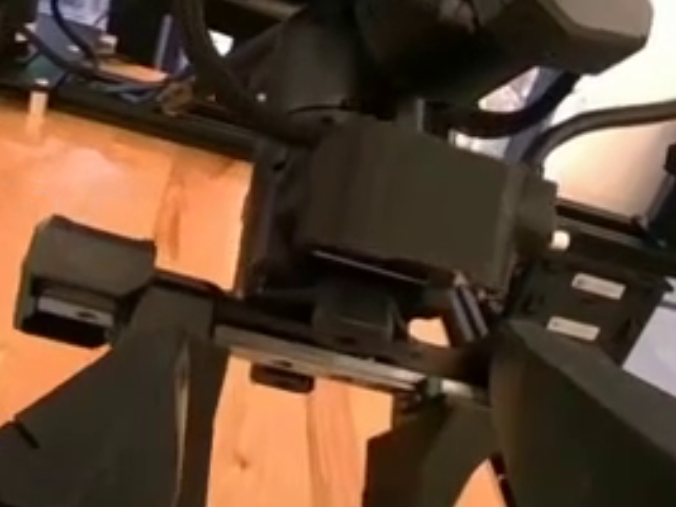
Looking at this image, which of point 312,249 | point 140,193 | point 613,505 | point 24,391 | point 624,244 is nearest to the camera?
point 613,505

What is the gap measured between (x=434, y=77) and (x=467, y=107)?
0.061 ft

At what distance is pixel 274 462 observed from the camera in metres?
0.359

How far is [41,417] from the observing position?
75 mm

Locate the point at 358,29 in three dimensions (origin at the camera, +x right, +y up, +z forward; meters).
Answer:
(0.006, 0.068, 0.249)

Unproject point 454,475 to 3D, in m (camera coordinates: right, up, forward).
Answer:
(0.034, -0.067, 0.254)

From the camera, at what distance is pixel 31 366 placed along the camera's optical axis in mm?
358

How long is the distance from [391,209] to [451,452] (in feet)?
0.290

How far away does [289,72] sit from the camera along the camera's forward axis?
0.836 ft

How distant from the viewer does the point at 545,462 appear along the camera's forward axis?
0.089 metres

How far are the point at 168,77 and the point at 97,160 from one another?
0.526 ft

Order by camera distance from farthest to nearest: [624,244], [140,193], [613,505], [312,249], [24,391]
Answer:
[624,244], [140,193], [24,391], [312,249], [613,505]

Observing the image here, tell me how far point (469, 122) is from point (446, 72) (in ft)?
0.089

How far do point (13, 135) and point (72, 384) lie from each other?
53.8cm

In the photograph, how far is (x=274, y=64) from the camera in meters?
0.262

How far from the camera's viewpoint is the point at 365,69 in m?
0.249

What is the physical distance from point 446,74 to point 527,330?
145 millimetres

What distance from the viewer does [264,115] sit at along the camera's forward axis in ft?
0.732

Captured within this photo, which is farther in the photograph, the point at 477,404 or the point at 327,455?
the point at 327,455

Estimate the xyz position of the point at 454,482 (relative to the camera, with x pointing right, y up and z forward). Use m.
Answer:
(0.034, -0.069, 0.254)

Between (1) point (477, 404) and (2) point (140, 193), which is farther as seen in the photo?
(2) point (140, 193)

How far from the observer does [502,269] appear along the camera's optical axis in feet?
0.689
